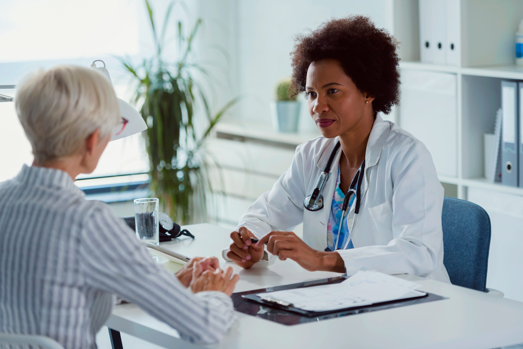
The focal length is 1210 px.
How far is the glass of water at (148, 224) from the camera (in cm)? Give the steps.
Edges: (147, 198), (147, 242)
Real span ~ 14.4 cm
Apparent span = 242 - 198 = 44 px
Depth = focal length * real span / apparent span = 1210 * 14.4 / 44 = 396.0 cm
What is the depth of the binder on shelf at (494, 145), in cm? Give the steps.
Edges: (499, 108), (497, 182)
Real span ~ 32.6 cm
Apparent span = sqrt((499 - 497)**2 + (182 - 108)**2) = 74 px
Depth = focal length * real span / apparent span = 1210 * 32.6 / 74 = 533.1 cm
